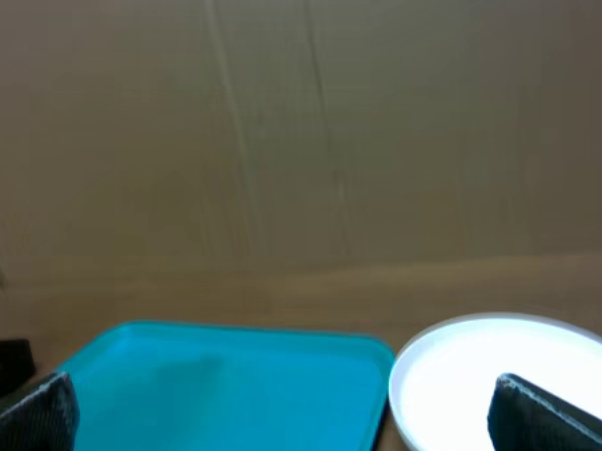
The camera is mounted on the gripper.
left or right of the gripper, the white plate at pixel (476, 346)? right
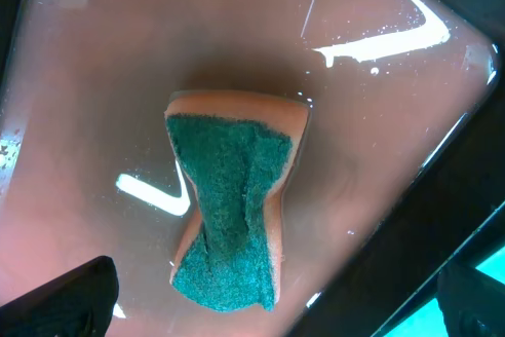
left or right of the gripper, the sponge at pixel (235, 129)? left
